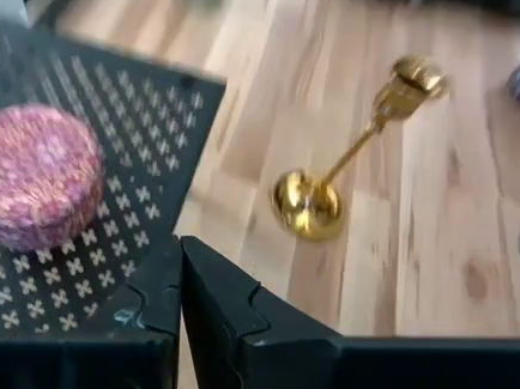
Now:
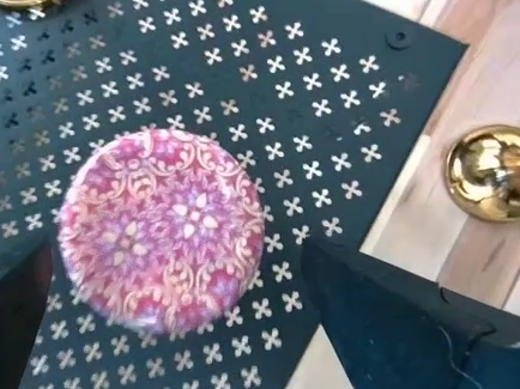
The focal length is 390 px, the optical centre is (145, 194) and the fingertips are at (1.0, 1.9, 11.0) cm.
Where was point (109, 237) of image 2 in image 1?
out of view
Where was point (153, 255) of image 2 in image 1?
[22, 177]
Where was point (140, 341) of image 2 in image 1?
[15, 267]
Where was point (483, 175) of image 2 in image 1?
[296, 205]
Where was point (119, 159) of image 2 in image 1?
out of view
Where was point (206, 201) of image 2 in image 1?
[58, 139]
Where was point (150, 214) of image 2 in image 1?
[20, 154]
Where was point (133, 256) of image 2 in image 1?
[7, 179]
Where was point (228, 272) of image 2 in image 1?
[75, 178]
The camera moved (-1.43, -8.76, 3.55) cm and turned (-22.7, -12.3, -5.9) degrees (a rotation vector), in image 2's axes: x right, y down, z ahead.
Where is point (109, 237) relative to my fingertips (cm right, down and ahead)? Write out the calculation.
In image 1: out of view, so can't triangulate
Estimated depth ≈ 11.6 cm
Right of the camera = (x − centre x) × depth ÷ focal length = (109 − 145) × 11.6 ÷ 390 = -1.1 cm
Down from the camera = (y − centre y) × depth ÷ focal length = (237 − 194) × 11.6 ÷ 390 = 1.3 cm
From the fingertips = (right, down, depth) − fingertips = (-1.1, 1.3, 11.6) − (1.0, 1.9, 11.0) = (-2.1, -0.6, 0.6) cm
Is that point where the fingertips would close? maybe
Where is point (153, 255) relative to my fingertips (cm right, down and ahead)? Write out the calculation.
In image 1: (22, 177)
Lens distortion: small
Without the rotation = (22, 177) rotated by (22.7, 12.3, 5.9) degrees = (113, 5)
Disparity in y = 5 − 255 = -250 px
Pixels from centre = 5 − 194 = -189 px
Depth = (focal length × move down − pixels from centre × move ahead) ÷ disparity = (390 × (-8.76) − (-189) × 3.55) ÷ (-250) = (-3416.4 − (-670.95)) ÷ (-250) = -2745.45 ÷ (-250) = 11.0 cm
Right of the camera = (x − centre x) × depth ÷ focal length = (153 − 145) × 11.0 ÷ 390 = 0.2 cm
Down from the camera = (y − centre y) × depth ÷ focal length = (255 − 194) × 11.0 ÷ 390 = 1.7 cm
From the fingertips = (right, down, depth) − fingertips = (0.2, 1.7, 11.0) − (1.0, 1.9, 11.0) = (-0.8, -0.2, 0.0) cm
Is that point where the fingertips would close? yes
